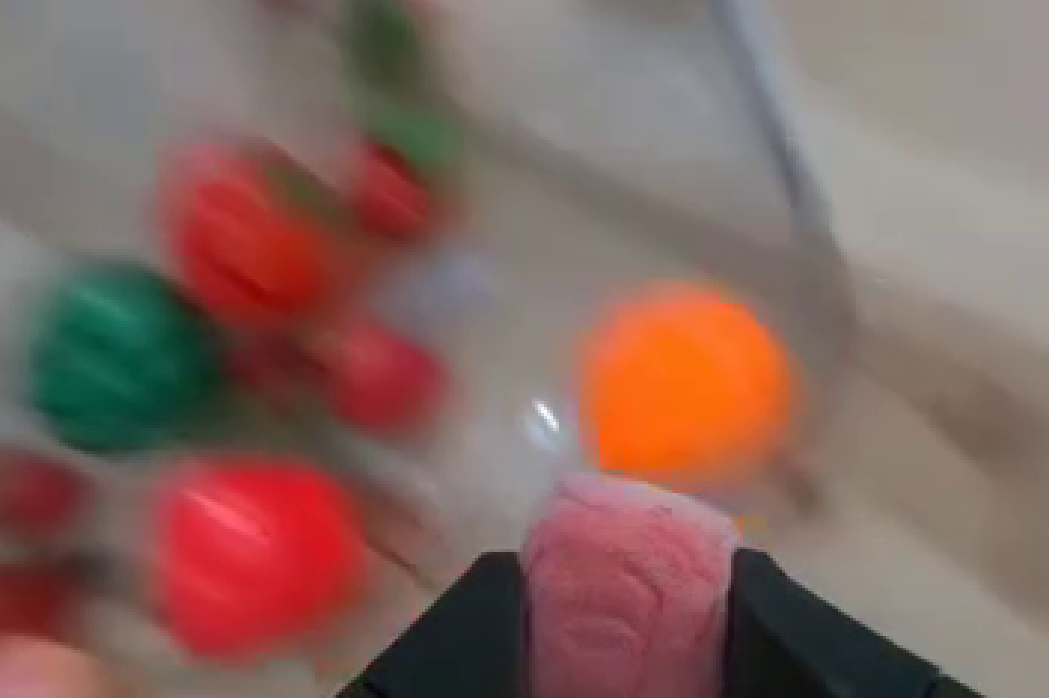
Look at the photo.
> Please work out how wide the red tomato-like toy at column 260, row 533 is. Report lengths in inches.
Approximately 2.1 in.
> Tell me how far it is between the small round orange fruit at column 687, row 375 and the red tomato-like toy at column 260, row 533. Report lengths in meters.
It's about 0.120 m.
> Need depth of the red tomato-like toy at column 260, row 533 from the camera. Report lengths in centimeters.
Maybe 25.5 cm.
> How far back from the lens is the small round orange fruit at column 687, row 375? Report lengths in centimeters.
Roughly 22.1 cm from the viewpoint.
